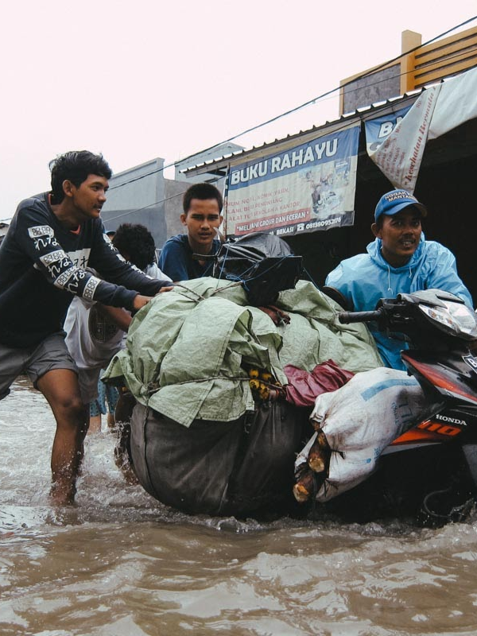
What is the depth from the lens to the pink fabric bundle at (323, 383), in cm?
297.9
